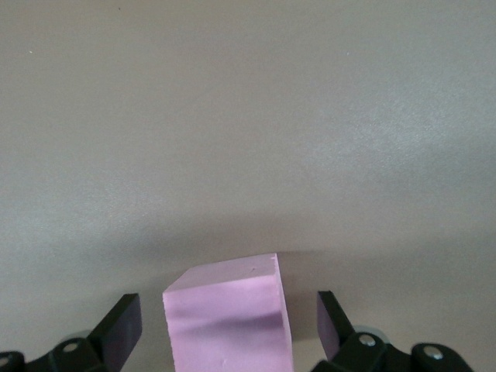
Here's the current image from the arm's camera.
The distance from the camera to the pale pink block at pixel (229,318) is fifteen centimetres.
